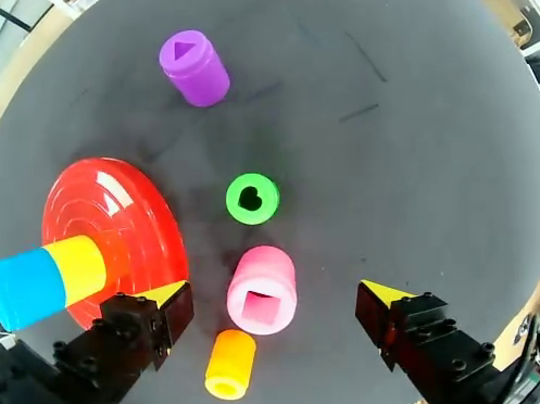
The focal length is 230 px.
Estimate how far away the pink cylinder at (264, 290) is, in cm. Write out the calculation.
Physical size ~ 3.4 cm
Opposite edges: (227, 290), (296, 290)
Size in pixels = 296 - 227 = 69 px
Depth = focal length * physical size / size in pixels = 230 * 3.4 / 69 = 11.3 cm
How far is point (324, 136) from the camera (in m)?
0.156
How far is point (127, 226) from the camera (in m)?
0.135
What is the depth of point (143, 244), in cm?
13.6
